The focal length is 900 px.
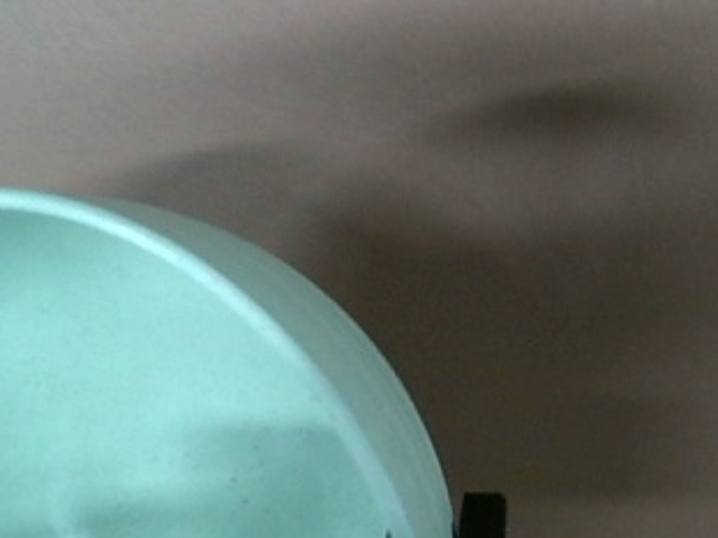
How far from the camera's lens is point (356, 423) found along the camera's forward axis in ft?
0.404

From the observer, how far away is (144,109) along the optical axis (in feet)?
0.722

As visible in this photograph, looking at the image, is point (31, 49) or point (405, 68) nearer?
point (405, 68)

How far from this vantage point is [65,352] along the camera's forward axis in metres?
0.187

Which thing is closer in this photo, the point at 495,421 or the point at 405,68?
the point at 405,68

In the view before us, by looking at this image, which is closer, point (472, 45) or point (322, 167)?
point (472, 45)

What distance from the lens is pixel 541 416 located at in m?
0.210

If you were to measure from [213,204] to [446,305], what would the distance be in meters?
0.061

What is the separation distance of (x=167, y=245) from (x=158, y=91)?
0.095 metres

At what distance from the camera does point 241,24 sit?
0.666 ft

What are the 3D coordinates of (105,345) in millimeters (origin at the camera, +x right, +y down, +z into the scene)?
(-48, 15, 186)

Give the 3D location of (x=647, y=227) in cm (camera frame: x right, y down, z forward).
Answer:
(6.2, -0.9, 18.4)

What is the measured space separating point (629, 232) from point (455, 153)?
1.63 inches

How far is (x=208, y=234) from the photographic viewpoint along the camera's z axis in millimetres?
150

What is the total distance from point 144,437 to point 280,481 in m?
0.030

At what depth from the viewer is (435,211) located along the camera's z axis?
7.93 inches

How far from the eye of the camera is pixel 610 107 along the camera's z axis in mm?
178

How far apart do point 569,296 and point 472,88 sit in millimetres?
51

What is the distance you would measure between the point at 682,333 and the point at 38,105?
0.536ft

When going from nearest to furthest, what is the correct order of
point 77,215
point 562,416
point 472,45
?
point 77,215 → point 472,45 → point 562,416

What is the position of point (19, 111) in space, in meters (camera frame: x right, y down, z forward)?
(-0.082, -0.039, 0.234)

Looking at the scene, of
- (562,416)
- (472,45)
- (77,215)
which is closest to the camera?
(77,215)

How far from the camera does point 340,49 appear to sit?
0.196 meters
